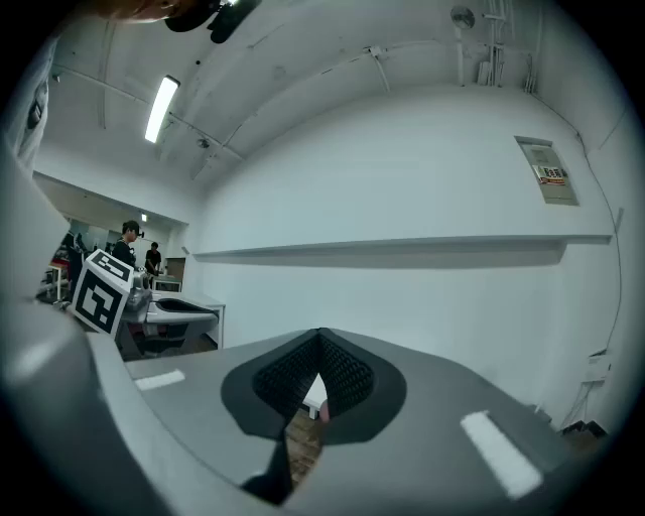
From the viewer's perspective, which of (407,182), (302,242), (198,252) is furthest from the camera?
(198,252)

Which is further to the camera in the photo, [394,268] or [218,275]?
[218,275]

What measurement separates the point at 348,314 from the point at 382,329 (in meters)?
0.247

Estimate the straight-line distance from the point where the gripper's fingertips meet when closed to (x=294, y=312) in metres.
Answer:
1.224

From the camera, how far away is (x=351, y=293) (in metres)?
1.025

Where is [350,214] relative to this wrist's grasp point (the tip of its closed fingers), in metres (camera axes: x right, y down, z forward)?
(0.182, -0.327, 0.847)

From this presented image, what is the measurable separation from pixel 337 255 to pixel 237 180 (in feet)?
6.776

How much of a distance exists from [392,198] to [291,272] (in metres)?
0.984

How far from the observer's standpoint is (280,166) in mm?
1480

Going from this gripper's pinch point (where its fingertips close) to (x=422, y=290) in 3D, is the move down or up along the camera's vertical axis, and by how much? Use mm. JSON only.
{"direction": "down", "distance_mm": 149}

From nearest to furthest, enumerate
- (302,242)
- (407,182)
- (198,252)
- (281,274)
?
1. (407,182)
2. (302,242)
3. (281,274)
4. (198,252)

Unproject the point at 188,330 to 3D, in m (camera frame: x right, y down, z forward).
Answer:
(-0.178, 0.098, 0.152)

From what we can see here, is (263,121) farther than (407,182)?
Yes

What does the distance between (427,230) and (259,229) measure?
1.397 meters

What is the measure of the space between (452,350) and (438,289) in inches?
14.52

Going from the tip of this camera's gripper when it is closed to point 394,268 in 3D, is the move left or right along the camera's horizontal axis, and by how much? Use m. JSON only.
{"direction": "right", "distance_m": 0.459}

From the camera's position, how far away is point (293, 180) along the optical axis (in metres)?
1.312

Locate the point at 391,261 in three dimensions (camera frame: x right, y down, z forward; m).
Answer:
(0.438, 0.032, 0.925)

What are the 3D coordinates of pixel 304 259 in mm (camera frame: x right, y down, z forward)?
(-155, 25, 1279)

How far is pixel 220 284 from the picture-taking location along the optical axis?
6.603 feet

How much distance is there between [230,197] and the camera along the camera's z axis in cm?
203.6

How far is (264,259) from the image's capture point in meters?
1.552

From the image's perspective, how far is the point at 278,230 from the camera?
1.278 metres

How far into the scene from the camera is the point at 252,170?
6.028ft

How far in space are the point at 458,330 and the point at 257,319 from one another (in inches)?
66.12

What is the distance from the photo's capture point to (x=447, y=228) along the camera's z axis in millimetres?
646
